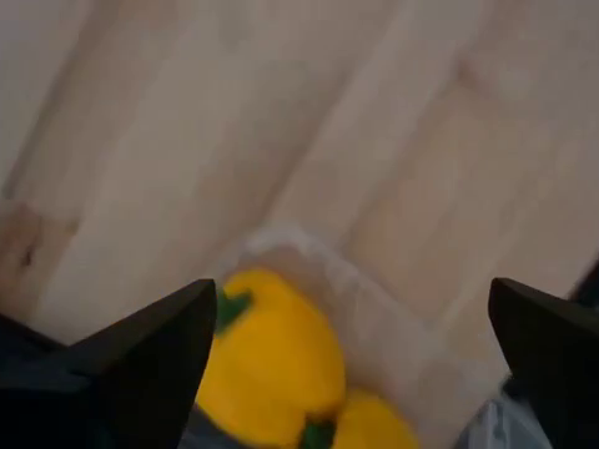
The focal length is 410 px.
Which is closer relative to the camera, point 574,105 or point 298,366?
point 298,366

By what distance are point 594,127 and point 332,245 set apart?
0.174 meters

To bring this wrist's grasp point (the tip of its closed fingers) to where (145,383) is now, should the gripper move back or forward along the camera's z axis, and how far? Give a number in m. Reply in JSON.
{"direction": "back", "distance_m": 0.036}

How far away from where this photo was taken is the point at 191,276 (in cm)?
25.4

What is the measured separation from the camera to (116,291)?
25.6cm

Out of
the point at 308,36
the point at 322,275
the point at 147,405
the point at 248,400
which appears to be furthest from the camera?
the point at 322,275

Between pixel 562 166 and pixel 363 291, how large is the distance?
5.70 inches

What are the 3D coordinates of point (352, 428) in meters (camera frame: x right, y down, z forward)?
(0.028, 0.108, 0.211)

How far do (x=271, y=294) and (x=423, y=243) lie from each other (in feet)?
0.351

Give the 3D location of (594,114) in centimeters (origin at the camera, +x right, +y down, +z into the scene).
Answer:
(17.8, -6.7, 23.3)

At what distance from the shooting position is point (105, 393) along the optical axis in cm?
6.2

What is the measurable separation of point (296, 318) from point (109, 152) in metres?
0.146

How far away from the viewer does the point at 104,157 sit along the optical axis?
0.786ft

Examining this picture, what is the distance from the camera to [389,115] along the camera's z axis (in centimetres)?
23.4

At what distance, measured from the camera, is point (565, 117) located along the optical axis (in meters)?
0.233

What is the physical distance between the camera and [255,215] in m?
0.246

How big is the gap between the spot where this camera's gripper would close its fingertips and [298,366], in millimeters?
96

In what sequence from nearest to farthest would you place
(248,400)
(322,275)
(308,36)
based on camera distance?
1. (248,400)
2. (308,36)
3. (322,275)

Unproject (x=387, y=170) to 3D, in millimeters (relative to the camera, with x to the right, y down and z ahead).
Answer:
(53, -32, 240)

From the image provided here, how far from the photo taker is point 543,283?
255 mm

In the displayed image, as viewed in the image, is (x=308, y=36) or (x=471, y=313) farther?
(x=471, y=313)

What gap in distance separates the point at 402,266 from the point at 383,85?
11.0cm

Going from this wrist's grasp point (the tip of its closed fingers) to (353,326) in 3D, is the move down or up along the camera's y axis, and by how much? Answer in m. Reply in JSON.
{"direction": "down", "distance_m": 0.046}

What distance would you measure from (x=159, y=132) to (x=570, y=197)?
253mm

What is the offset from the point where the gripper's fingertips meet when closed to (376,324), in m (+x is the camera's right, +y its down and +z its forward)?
(0.034, 0.045, 0.152)

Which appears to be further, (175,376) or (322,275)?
(322,275)

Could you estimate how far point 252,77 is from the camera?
0.230m
